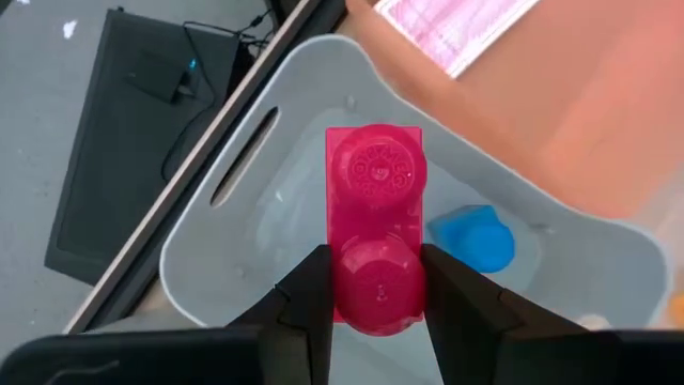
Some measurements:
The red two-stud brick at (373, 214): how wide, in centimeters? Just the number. 2.8
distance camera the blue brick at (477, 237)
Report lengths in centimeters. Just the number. 17.0
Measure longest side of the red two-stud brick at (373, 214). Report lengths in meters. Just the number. 0.057
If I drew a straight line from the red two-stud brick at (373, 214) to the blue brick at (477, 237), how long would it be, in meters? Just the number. 0.090
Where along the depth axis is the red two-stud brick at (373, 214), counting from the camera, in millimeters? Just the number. 101
